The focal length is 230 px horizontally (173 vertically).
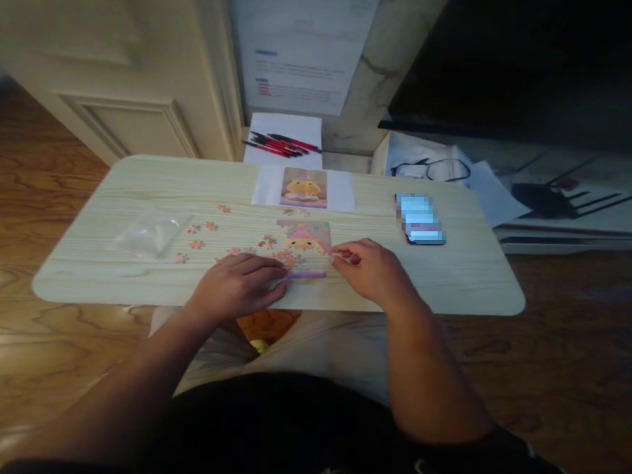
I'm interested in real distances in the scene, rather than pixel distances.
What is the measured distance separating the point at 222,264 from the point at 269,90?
0.700 metres

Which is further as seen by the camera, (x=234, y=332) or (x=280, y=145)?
(x=280, y=145)

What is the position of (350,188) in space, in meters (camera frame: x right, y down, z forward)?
(0.074, -0.140, 0.500)

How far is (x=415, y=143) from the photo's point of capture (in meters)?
0.828

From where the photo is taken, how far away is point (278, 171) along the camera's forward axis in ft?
1.822

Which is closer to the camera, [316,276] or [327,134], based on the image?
[316,276]

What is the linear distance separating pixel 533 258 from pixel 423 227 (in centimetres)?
141.6

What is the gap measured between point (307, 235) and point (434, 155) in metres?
0.694

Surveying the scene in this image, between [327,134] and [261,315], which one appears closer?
[327,134]

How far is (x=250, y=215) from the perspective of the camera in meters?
0.419

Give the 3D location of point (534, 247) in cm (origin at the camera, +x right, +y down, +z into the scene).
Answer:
(107.0, 6.6, 116.4)

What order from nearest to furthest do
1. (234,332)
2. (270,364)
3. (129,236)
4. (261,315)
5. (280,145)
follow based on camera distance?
(129,236), (270,364), (234,332), (280,145), (261,315)

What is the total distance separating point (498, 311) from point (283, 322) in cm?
76.6

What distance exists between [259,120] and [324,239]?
54.7 cm

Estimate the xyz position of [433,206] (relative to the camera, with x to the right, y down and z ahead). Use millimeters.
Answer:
(252, -86, 502)

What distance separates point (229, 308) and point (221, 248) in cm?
14.9

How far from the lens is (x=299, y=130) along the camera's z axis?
662 millimetres

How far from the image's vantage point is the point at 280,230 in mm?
413

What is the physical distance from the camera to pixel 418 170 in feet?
2.525

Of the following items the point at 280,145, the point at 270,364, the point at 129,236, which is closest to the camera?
the point at 129,236

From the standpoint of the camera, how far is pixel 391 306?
0.281 meters

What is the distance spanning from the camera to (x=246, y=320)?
3.206ft

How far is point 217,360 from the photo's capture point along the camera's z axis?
1.321 feet
